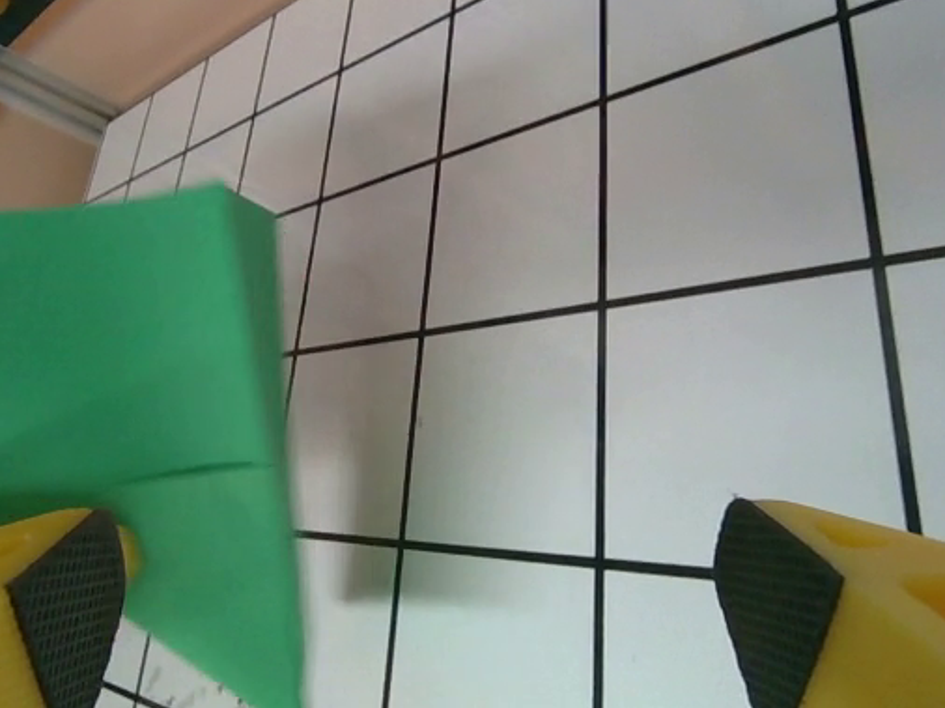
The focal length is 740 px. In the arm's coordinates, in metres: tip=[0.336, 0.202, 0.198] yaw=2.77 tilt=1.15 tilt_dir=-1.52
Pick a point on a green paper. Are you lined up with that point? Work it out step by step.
Green paper: pixel (118, 324)
Going straight down, the gripper lands at: (854, 623)
Error right in the image ≈ -0.155 m
Error up in the image ≈ 0.092 m
Image right, in the arm's axes = (cos(yaw), sin(yaw)) = (cos(2.77), sin(2.77)) = (-0.932, 0.363)
Image up, in the arm's axes = (-sin(yaw), cos(yaw)) = (-0.363, -0.932)
Move = error right · image right + error up · image up = -0.155 · (-0.932, 0.363) + 0.092 · (-0.363, -0.932) = (0.111, -0.142) m
Target = tip + move = (0.336, 0.202) + (0.111, -0.142) = (0.447, 0.060) m
Length of the move = √(0.111² + (-0.142)²) = 0.180 m
Lined up (within 0.02 m)? 0.180 ≥ 0.02, so no
